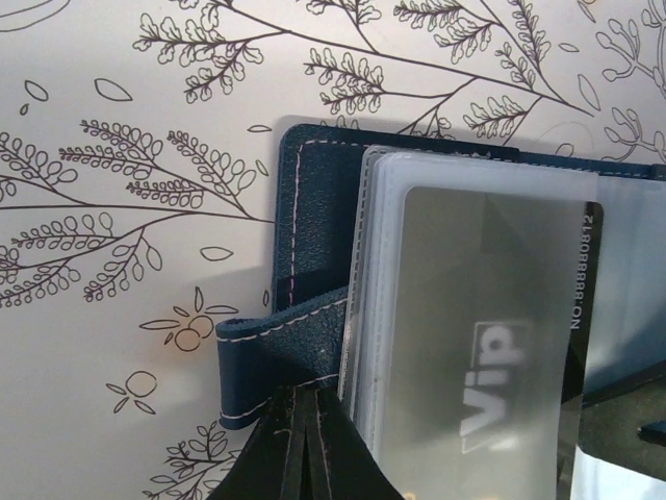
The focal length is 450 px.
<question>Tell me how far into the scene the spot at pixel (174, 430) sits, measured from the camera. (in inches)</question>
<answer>3.6 in.</answer>
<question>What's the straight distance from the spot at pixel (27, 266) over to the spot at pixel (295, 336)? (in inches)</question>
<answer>2.1 in.</answer>
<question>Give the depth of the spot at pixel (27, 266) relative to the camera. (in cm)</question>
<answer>8.0 cm.</answer>
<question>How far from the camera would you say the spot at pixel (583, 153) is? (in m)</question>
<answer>0.126 m.</answer>
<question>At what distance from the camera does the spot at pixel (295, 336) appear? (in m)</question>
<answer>0.095 m.</answer>
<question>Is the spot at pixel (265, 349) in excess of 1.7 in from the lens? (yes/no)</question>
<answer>Yes.</answer>
